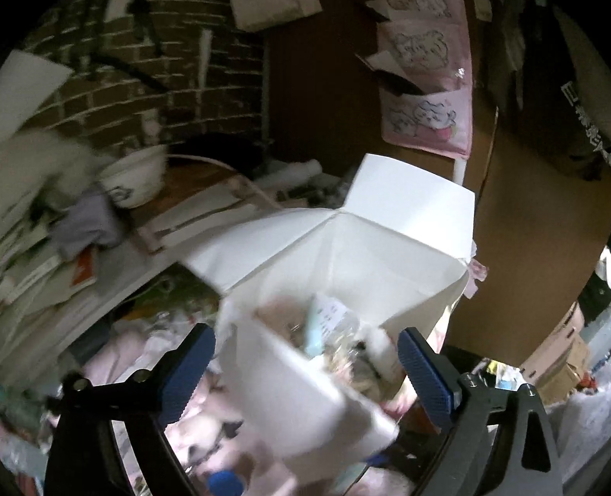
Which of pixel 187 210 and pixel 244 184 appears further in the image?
pixel 244 184

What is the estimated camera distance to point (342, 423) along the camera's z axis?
0.10 m

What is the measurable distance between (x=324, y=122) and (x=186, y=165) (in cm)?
35.3

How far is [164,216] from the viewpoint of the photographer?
0.857ft

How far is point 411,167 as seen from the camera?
22.2 centimetres

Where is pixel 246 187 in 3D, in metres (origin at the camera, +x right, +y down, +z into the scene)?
(-0.086, -0.089, 0.340)

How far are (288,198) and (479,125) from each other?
40.0 cm

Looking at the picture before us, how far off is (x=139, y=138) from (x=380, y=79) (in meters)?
0.53

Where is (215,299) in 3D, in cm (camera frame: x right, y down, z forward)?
(-12.5, 7.1, 31.6)

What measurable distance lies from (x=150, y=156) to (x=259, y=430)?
1.049 feet

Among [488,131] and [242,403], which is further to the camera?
[488,131]

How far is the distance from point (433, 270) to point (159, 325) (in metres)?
0.34

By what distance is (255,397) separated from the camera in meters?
0.14

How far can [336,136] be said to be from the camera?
54.0cm

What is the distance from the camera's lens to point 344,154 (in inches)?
21.71

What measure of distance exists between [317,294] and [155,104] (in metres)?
0.57

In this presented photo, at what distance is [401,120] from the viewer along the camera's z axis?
1.271 feet

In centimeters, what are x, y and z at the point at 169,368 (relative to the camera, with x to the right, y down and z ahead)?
(-4.6, 4.0, 6.5)

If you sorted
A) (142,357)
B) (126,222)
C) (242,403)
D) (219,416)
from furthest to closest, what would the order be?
(126,222)
(142,357)
(219,416)
(242,403)

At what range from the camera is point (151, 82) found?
0.38m

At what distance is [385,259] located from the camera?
248mm

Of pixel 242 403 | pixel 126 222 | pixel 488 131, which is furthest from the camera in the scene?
pixel 488 131

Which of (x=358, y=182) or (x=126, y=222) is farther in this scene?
(x=126, y=222)
